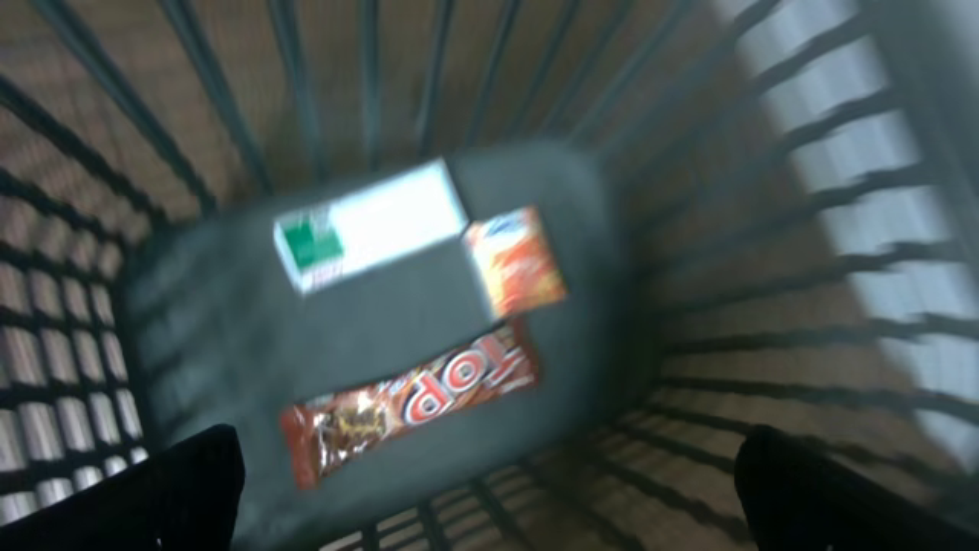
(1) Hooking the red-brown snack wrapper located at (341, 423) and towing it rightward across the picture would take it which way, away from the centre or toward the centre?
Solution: toward the centre
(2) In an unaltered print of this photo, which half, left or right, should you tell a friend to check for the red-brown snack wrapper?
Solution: left
